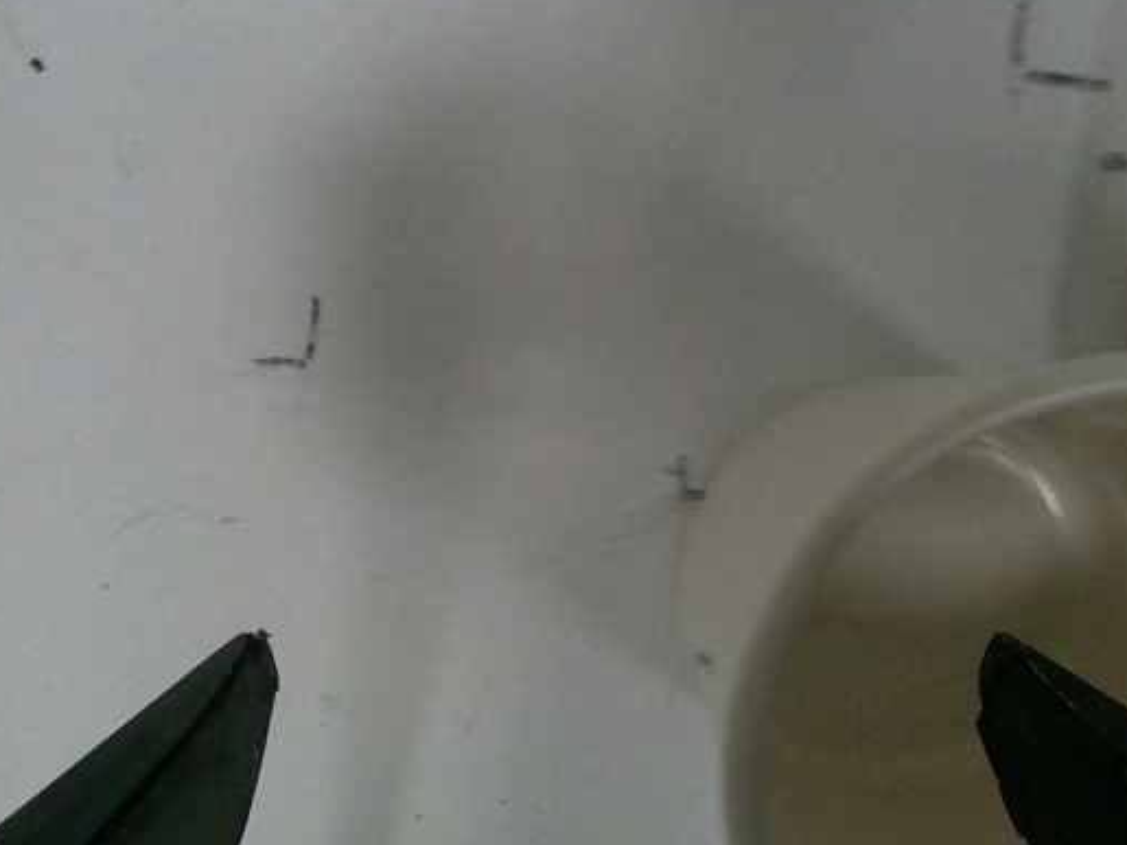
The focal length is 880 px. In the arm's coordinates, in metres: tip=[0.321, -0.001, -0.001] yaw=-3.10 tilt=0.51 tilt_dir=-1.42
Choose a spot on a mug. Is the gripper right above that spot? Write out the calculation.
Mug: pixel (968, 629)
Spot straight below the gripper: (589, 540)
Error right in the picture ≈ 0.077 m
Error up in the picture ≈ -0.015 m
Picture right, in the arm's axes = (cos(yaw), sin(yaw)) = (cos(-3.10), sin(-3.10)) = (-0.999, -0.042)
Picture up, in the arm's axes = (-sin(yaw), cos(yaw)) = (0.042, -0.999)
Move = error right · picture right + error up · picture up = 0.077 · (-0.999, -0.042) + (-0.015) · (0.042, -0.999) = (-0.078, 0.012) m
Goal = tip + move = (0.321, -0.001) + (-0.078, 0.012) = (0.243, 0.011) m
Distance to move = √((-0.078)² + 0.012²) = 0.079 m
Lined up (within 0.02 m)? 0.079 ≥ 0.02, so no
